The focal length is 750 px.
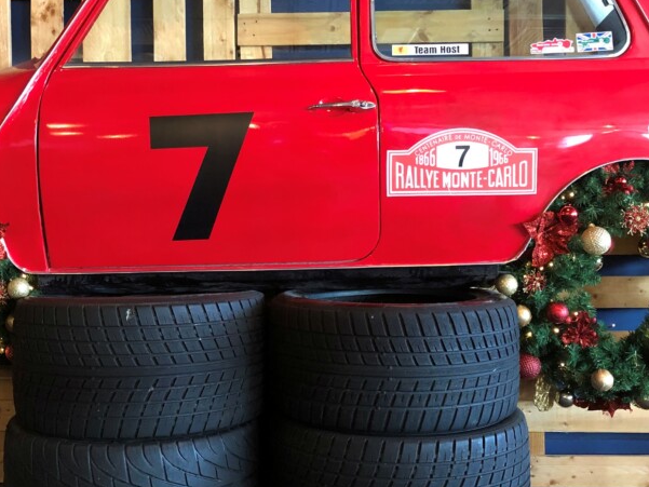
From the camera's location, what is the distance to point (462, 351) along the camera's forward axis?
202 centimetres

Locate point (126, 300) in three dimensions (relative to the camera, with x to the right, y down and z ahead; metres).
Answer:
(-0.53, 0.15, 1.99)

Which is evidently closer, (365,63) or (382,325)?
(382,325)

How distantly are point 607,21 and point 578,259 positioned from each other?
0.78 m

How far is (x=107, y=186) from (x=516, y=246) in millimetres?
1256

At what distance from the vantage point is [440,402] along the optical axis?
6.60ft

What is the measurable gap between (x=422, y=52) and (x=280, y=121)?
1.75ft

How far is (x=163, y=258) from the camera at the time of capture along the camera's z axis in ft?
7.39

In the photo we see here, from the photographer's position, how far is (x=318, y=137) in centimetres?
224

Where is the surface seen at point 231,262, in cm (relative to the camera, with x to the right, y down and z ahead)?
(-29, 6, 228)

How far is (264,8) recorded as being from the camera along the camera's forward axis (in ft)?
8.92

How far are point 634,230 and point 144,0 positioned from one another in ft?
5.78

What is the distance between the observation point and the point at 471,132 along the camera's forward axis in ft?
7.45

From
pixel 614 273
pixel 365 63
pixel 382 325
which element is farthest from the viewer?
pixel 614 273

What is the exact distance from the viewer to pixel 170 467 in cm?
197

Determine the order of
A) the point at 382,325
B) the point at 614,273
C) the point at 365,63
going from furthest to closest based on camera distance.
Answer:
1. the point at 614,273
2. the point at 365,63
3. the point at 382,325

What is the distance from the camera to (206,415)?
203cm

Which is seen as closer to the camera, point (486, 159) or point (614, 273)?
point (486, 159)

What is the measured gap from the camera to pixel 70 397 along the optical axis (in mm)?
1984

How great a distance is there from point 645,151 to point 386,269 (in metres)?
0.85

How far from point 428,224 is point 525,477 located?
30.3 inches

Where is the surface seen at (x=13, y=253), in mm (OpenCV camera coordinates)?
(-950, 30, 2225)

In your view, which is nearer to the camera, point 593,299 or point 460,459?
point 460,459
